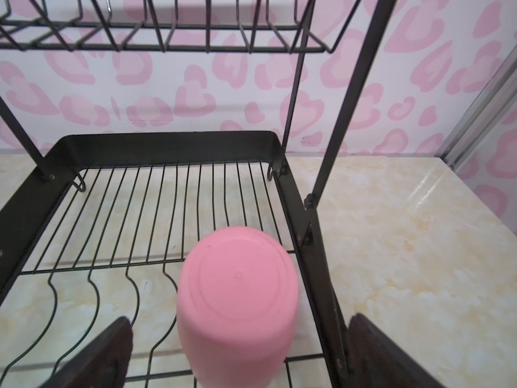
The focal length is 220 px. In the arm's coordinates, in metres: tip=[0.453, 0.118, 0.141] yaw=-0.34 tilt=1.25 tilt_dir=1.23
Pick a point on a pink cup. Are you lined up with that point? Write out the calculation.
Pink cup: pixel (238, 279)
Spot straight below the gripper: (236, 330)
Error right in the picture ≈ 0.001 m
Error up in the picture ≈ 0.021 m
Picture right, in the arm's axes = (cos(yaw), sin(yaw)) = (cos(-0.34), sin(-0.34)) = (0.943, -0.333)
Picture up, in the arm's axes = (-sin(yaw), cos(yaw)) = (0.333, 0.943)
Move = error right × picture right + error up × picture up = 0.001 × (0.943, -0.333) + 0.021 × (0.333, 0.943) = (0.008, 0.019) m
New position = tip + move = (0.453, 0.118) + (0.008, 0.019) = (0.461, 0.137) m
Length of the move = √(0.008² + 0.019²) = 0.021 m
Lined up (within 0.02 m)? 0.021 ≥ 0.02, so no
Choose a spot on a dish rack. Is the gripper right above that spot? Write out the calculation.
Dish rack: pixel (132, 169)
Spot straight below the gripper: (236, 330)
Error right in the picture ≈ -0.156 m
Error up in the picture ≈ 0.241 m
Picture right, in the arm's axes = (cos(yaw), sin(yaw)) = (cos(-0.34), sin(-0.34)) = (0.943, -0.333)
Picture up, in the arm's axes = (-sin(yaw), cos(yaw)) = (0.333, 0.943)
Move = error right × picture right + error up × picture up = -0.156 × (0.943, -0.333) + 0.241 × (0.333, 0.943) = (-0.067, 0.279) m
New position = tip + move = (0.453, 0.118) + (-0.067, 0.279) = (0.386, 0.397) m
Length of the move = √((-0.067)² + 0.279²) = 0.287 m
Lined up (within 0.02 m)? 0.287 ≥ 0.02, so no
